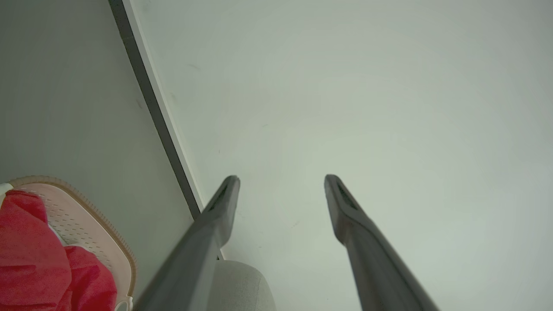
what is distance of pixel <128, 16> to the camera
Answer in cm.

53.1 cm

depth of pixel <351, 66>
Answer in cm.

54.4 cm

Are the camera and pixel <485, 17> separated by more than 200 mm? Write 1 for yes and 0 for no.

1

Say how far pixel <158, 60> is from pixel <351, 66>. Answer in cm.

53.0 cm

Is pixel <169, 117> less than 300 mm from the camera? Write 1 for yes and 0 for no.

0

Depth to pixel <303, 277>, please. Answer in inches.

38.7 in

